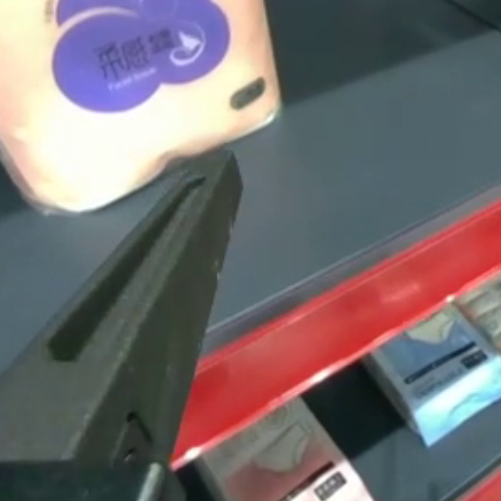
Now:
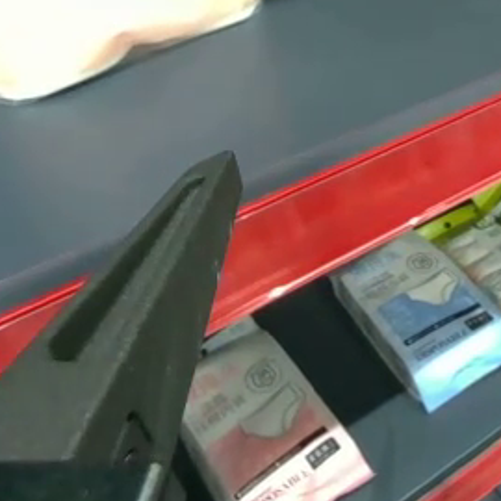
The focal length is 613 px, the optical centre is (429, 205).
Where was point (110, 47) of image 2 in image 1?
[155, 163]
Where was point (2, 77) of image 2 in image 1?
[66, 194]
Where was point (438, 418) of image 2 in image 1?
[437, 452]
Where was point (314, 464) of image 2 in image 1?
[322, 498]
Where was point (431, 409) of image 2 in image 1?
[430, 443]
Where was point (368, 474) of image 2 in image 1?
out of view
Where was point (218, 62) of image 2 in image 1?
[246, 171]
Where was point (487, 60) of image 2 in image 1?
[479, 173]
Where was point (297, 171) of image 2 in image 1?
[319, 286]
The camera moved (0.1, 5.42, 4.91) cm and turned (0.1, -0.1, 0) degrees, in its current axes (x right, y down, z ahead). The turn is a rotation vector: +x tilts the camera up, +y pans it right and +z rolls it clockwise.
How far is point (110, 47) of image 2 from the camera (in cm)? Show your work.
In image 1: (155, 163)
Lens distortion: small
With the camera's turn undone = (155, 163) rotated by (-0.1, 0.1, 0) degrees = (156, 164)
Parallax in y = 164 - 47 = 117 px
Pixels from centre = 164 - 205 = -41 px
Depth = (focal length × move down - pixels from centre × move ahead) / parallax = (613 × 5.42 - (-41) × 4.91) / 117 = (3322.46 - (-201.31)) / 117 = 3523.77 / 117 = 30.1 cm
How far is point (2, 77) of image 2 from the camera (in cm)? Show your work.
In image 1: (66, 194)
Lens distortion: small
With the camera's turn undone = (66, 194) rotated by (-0.1, 0.1, 0) degrees = (67, 195)
Parallax in y = 195 - 77 = 118 px
Pixels from centre = 195 - 205 = -10 px
Depth = (focal length × move down - pixels from centre × move ahead) / parallax = (613 × 5.42 - (-10) × 4.91) / 118 = (3322.46 - (-49.1)) / 118 = 3371.56 / 118 = 28.6 cm
